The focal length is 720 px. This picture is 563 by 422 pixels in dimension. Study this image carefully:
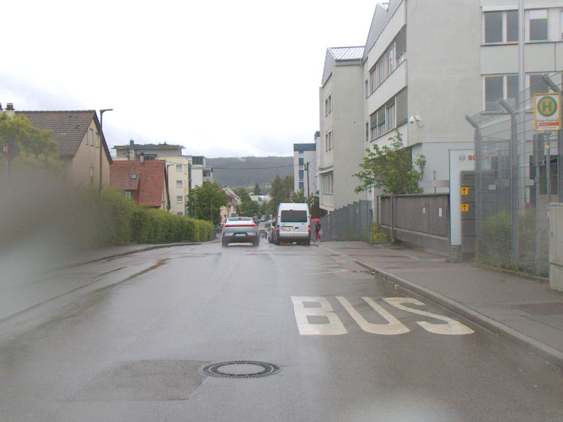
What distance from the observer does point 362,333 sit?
8946mm

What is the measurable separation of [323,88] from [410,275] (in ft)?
198

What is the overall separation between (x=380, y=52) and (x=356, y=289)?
3937 cm

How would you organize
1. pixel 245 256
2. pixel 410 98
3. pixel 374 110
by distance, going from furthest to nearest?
pixel 374 110 > pixel 410 98 > pixel 245 256

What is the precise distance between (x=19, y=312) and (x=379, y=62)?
44.4 m

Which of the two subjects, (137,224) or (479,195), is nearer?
(479,195)

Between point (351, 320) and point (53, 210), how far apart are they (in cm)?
1794

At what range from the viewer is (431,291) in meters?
13.0

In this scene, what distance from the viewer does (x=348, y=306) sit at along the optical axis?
38.3ft

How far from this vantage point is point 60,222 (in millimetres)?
25903

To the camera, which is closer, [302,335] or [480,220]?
[302,335]

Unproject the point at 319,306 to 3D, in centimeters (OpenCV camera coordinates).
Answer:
(61, 145, 1147)

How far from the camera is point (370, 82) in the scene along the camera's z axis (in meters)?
57.7

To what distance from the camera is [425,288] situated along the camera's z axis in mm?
13315

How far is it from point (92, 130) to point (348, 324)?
4356 centimetres

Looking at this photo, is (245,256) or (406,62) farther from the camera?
(406,62)

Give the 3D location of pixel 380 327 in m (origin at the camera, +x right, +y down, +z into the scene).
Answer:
(1.28, 1.44, 9.34)

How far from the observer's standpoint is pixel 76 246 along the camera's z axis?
29476mm

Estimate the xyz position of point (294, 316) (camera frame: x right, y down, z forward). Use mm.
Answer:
(178, 1438, 10275)

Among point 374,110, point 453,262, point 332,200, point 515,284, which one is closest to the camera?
point 515,284

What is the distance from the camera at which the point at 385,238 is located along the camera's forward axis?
35.7 metres

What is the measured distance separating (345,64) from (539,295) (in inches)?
2074

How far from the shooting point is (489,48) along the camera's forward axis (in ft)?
122
